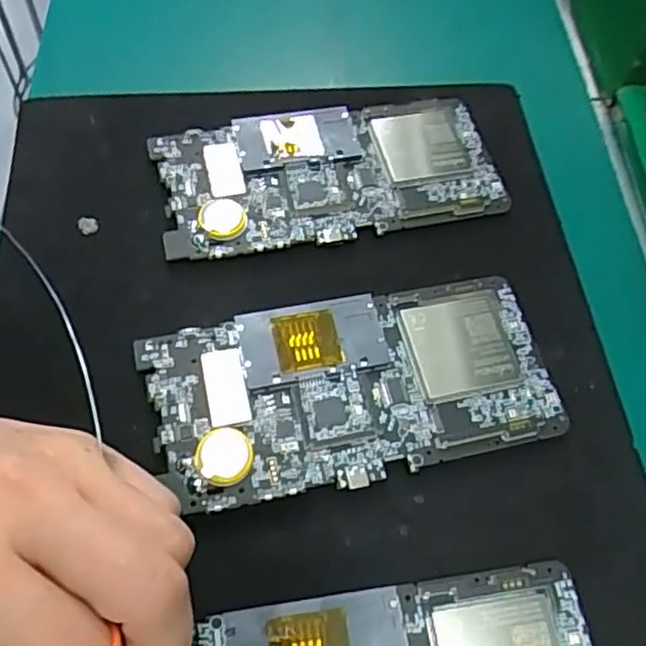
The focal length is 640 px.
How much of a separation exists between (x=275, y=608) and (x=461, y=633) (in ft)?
0.199

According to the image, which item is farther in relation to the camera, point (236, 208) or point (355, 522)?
point (236, 208)

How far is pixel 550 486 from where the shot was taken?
238mm

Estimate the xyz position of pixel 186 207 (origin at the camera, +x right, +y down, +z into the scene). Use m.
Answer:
(-0.059, -0.050, 0.278)

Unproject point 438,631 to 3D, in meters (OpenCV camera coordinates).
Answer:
(0.037, 0.100, 0.208)

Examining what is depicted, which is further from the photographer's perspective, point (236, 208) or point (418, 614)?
point (236, 208)

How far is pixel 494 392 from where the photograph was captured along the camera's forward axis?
247 mm

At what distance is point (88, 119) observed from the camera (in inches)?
12.45

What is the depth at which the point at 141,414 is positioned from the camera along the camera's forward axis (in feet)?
0.787

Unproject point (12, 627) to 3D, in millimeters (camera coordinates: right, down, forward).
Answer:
(-71, 69, 146)

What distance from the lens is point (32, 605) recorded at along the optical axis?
149 millimetres

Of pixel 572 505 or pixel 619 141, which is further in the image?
pixel 619 141

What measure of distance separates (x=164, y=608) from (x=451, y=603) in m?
0.100

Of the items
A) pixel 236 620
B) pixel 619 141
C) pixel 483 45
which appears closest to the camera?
pixel 236 620

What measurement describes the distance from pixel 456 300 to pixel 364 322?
0.040 meters

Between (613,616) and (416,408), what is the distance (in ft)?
0.311

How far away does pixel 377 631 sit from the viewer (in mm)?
204

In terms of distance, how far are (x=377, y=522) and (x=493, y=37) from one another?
0.611m

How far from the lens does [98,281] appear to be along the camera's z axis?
0.896ft

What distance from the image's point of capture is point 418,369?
251mm

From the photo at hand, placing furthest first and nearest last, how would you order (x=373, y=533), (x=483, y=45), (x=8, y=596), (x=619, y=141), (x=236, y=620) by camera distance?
1. (x=483, y=45)
2. (x=619, y=141)
3. (x=373, y=533)
4. (x=236, y=620)
5. (x=8, y=596)

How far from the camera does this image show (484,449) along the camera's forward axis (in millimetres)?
240

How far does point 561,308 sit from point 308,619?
0.508 ft
